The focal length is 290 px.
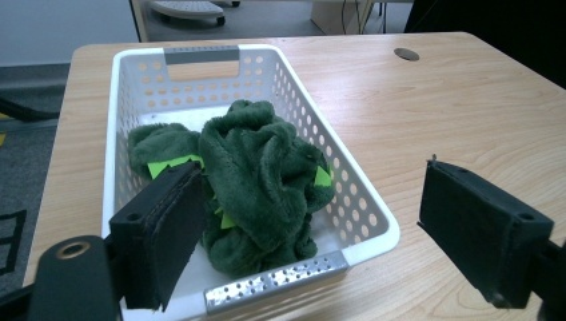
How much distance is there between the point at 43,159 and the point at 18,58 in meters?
0.536

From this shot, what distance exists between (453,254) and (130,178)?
0.715ft

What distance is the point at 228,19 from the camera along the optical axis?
182.3cm

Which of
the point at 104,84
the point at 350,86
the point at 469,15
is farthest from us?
the point at 469,15

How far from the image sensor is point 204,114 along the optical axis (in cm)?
34.6

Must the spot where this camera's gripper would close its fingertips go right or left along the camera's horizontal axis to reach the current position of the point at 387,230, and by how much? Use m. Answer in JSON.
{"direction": "right", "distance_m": 0.058}

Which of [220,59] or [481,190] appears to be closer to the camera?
[481,190]

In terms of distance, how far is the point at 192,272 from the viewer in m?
0.224

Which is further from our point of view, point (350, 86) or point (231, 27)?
point (231, 27)

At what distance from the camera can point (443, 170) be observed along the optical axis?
0.087 meters

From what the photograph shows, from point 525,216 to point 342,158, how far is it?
167 mm

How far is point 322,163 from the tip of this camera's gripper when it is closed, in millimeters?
133

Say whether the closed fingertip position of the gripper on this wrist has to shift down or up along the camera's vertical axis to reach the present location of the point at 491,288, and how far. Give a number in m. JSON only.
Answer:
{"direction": "down", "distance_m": 0.023}

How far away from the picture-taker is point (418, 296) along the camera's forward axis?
235mm

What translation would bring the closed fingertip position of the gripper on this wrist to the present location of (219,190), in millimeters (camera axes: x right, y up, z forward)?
(-47, -10, 59)

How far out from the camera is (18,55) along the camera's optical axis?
1169 millimetres

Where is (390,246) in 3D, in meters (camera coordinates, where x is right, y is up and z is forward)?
(0.066, -0.053, 0.178)

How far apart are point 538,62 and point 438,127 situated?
2.563 ft

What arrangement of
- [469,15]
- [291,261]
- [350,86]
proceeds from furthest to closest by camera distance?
1. [469,15]
2. [350,86]
3. [291,261]

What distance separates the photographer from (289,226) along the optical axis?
0.566 feet

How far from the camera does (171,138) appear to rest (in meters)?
0.225

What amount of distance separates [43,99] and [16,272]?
0.723 meters

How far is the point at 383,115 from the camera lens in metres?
0.399

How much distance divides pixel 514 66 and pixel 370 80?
0.348m

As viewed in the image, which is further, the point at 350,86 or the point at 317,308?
the point at 350,86

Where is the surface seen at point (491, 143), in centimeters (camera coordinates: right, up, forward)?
(28.1, 2.3, 38.8)

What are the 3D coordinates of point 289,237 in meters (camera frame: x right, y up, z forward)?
(0.003, -0.045, 0.172)
